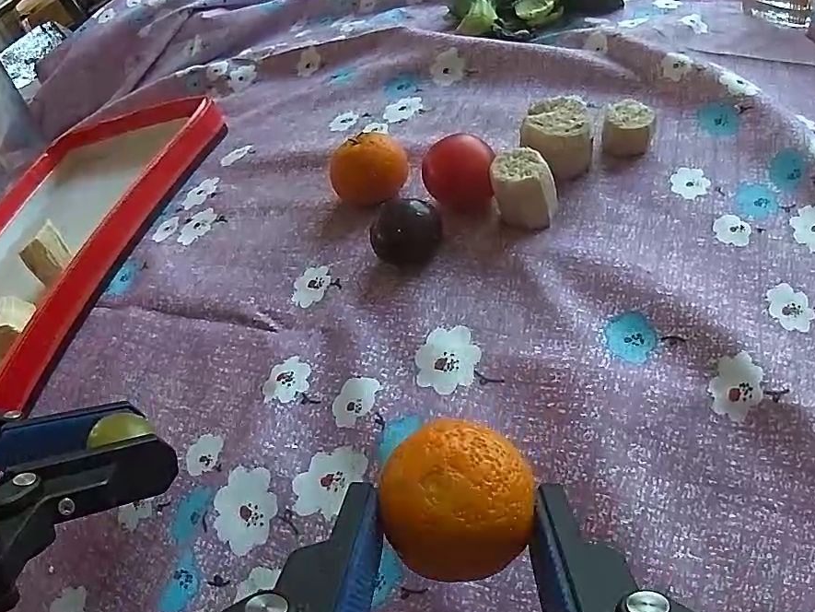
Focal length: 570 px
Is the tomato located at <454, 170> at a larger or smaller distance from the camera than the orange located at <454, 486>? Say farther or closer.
farther
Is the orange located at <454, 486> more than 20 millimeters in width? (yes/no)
Yes.
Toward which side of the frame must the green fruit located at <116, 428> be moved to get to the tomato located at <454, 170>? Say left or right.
right
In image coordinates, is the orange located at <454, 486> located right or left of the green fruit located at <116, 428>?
right
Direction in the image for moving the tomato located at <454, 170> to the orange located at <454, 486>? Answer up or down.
down
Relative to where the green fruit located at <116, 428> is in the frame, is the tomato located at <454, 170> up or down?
up
